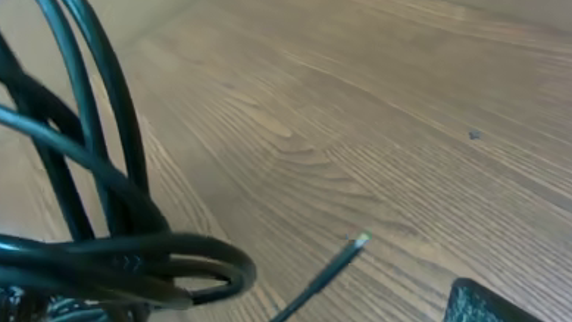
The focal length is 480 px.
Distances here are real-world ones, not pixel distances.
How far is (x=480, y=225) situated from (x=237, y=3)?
0.58 metres

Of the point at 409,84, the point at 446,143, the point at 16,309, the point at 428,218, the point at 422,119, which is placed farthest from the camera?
the point at 409,84

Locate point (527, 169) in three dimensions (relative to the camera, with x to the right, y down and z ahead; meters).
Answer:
(0.192, 0.006, 0.397)

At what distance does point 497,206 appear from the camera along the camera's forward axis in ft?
1.27

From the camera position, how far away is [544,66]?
0.46 metres

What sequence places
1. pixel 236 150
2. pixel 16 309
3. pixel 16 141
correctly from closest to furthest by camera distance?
pixel 16 309, pixel 236 150, pixel 16 141

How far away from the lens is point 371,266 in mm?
392

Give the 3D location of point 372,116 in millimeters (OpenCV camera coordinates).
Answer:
(89, -46, 503)

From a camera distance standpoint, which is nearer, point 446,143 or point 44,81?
point 446,143

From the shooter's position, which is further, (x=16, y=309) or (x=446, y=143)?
(x=446, y=143)

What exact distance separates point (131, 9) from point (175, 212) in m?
0.49

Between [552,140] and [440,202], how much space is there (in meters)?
0.10

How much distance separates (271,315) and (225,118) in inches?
10.93

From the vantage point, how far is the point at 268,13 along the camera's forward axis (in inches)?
29.15

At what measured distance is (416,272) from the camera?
375mm

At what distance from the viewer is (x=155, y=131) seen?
638mm

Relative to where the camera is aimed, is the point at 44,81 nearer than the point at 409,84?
No

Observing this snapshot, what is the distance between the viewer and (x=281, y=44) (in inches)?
26.13

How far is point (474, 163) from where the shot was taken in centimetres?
41.9

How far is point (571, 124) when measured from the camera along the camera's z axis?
410 millimetres

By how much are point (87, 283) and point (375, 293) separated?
30.9cm

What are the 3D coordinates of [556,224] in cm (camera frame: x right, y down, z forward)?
(19.4, 4.5, 36.1)

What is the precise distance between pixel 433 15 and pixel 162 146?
37.2 centimetres
